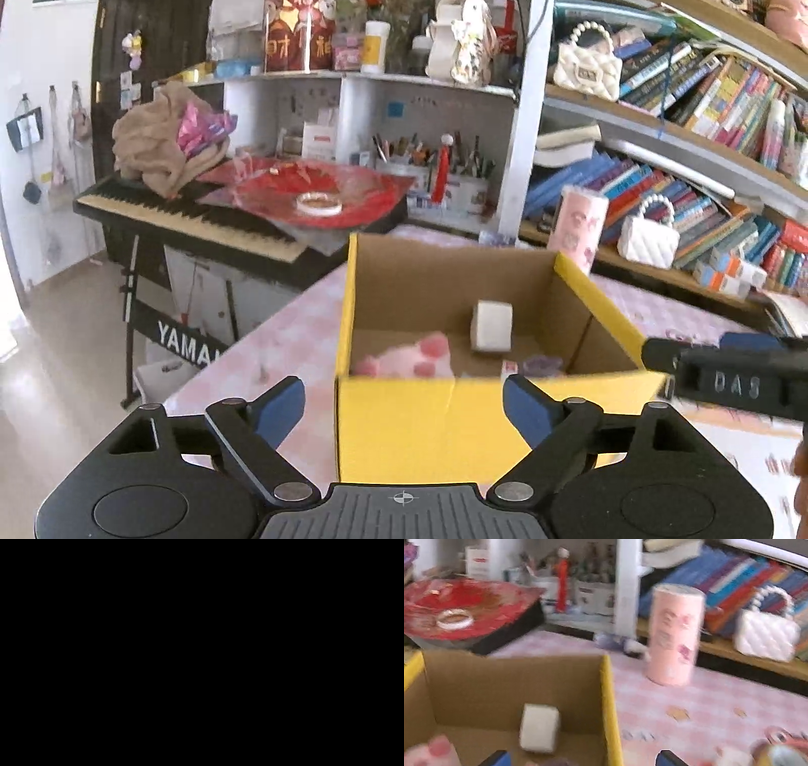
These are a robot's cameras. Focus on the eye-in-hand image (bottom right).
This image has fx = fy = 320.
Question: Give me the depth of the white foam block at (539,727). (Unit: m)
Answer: 0.377 metres.

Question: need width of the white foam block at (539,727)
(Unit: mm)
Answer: 46 millimetres.

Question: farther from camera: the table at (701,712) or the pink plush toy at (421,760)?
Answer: The table.

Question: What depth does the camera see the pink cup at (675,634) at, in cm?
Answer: 50.4 centimetres.

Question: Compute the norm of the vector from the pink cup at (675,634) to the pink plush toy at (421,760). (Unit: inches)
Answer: 16.2 inches.

